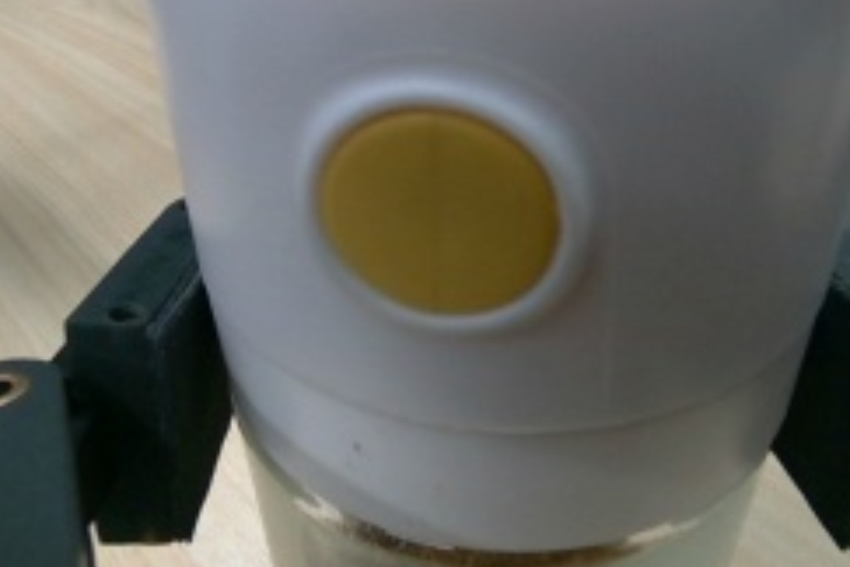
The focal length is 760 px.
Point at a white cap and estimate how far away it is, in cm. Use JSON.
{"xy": [512, 113], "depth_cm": 4.9}
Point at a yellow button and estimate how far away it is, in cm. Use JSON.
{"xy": [435, 211], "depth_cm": 5.3}
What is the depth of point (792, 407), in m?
0.085
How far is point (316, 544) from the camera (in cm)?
7.7
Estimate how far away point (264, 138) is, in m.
0.056
